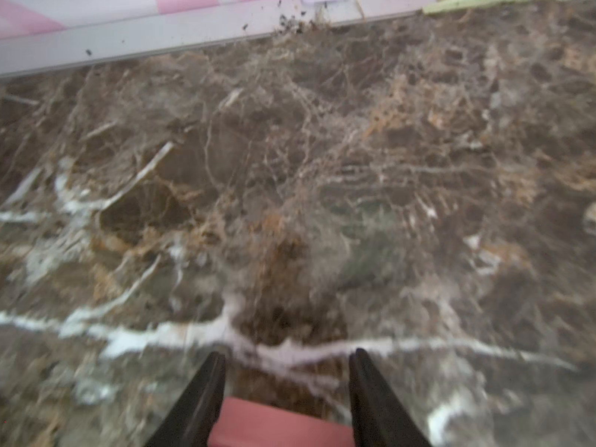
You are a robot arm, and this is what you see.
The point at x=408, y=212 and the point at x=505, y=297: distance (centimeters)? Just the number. 5.2
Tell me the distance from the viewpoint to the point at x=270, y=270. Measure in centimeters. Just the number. 10.9
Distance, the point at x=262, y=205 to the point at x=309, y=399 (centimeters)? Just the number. 7.9
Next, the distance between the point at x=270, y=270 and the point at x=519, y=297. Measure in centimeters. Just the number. 10.7
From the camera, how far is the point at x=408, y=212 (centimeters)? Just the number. 11.5
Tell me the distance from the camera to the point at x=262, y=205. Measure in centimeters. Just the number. 11.2
